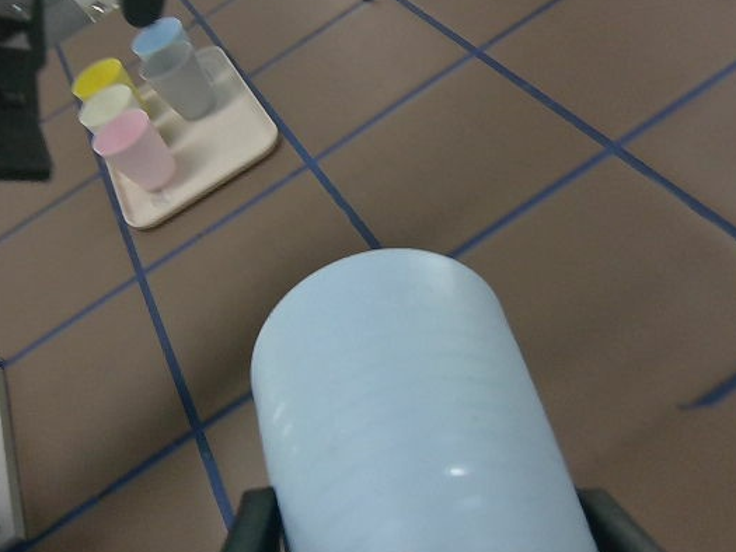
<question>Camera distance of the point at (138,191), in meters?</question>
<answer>0.854</answer>
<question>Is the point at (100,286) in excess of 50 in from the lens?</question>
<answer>no</answer>
